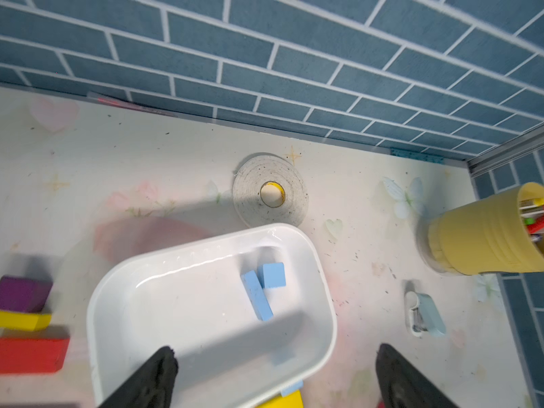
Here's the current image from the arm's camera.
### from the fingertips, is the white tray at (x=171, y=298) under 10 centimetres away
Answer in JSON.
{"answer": false}

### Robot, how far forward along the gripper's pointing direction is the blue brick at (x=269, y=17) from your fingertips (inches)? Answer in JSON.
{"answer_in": 9.6}

